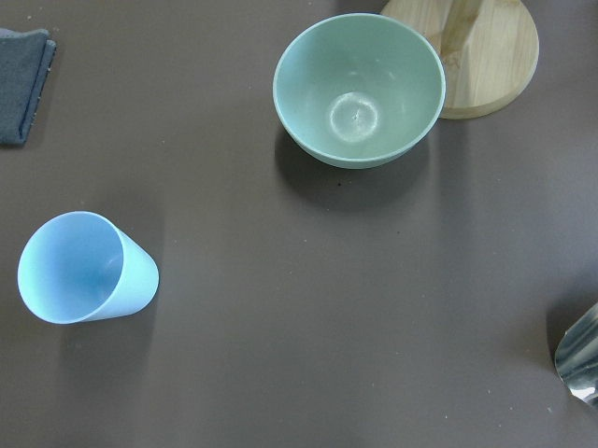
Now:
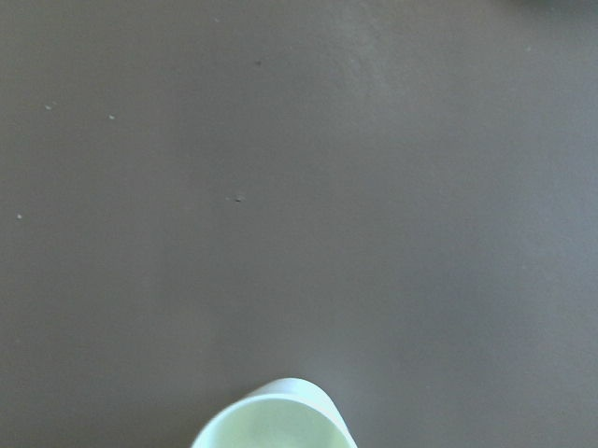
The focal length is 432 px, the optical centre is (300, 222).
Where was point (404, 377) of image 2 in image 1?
out of view
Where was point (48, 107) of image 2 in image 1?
out of view
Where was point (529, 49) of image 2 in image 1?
[305, 240]
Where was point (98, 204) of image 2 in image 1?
out of view
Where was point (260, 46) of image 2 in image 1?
hidden
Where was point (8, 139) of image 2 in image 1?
out of view
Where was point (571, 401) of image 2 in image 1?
out of view
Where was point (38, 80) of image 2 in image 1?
out of view
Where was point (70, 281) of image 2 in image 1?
out of view
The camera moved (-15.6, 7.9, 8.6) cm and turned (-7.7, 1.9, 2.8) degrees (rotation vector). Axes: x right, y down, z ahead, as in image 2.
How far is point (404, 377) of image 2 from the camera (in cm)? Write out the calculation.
Match in image 1: out of view, so can't triangulate
Depth by eye ≈ 25.7 cm
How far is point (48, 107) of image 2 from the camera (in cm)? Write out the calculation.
Match in image 1: out of view, so can't triangulate
Depth by eye ≈ 29.6 cm
